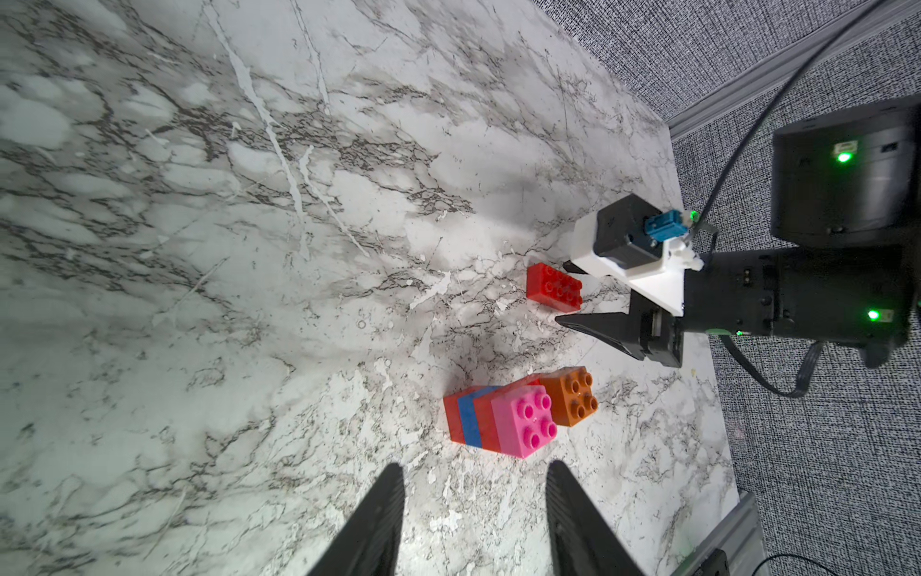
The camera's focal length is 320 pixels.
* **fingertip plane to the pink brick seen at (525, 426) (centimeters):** 7.2
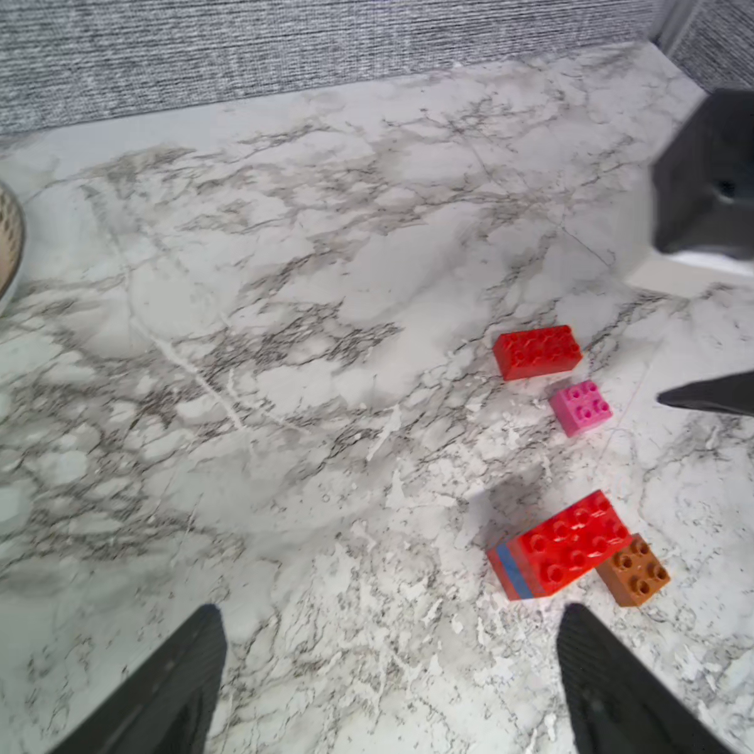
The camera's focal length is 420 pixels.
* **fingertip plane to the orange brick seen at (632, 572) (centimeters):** 12.4
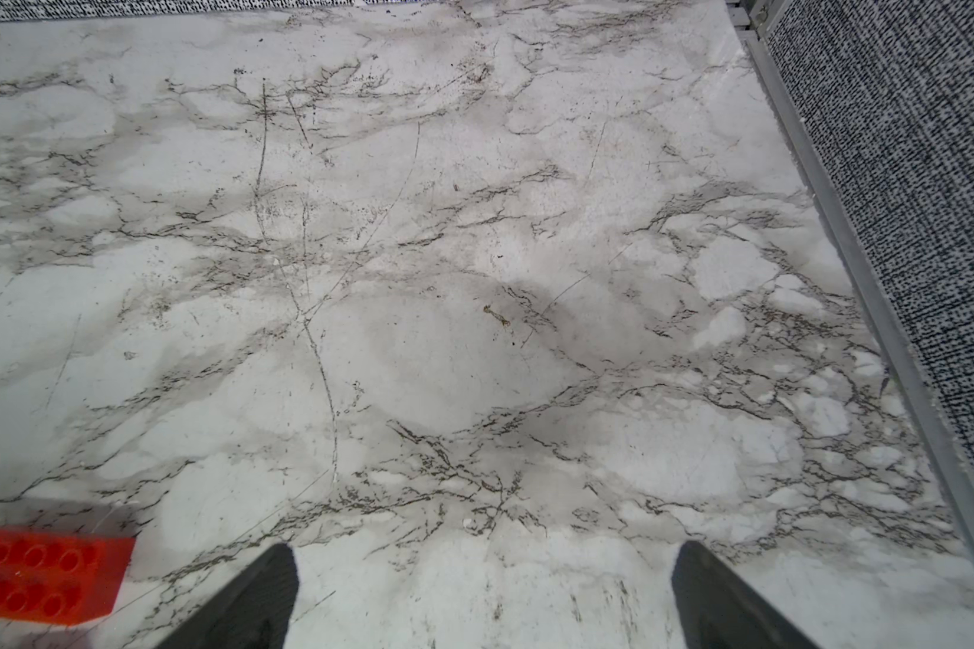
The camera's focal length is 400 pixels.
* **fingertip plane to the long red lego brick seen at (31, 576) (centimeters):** 5.1
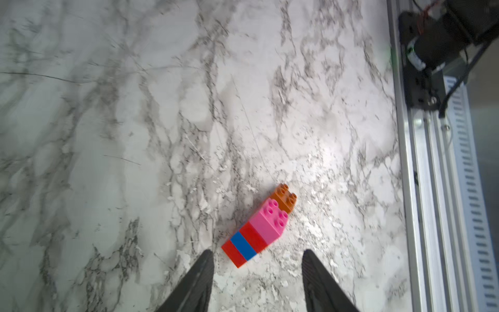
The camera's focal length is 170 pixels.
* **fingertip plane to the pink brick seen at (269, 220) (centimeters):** 6.9
